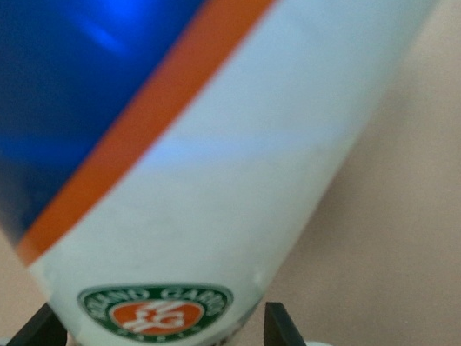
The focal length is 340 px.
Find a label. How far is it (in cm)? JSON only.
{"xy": [153, 313], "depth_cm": 8.1}
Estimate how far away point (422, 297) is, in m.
0.192
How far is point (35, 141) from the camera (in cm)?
10.2
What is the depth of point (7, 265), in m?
0.189
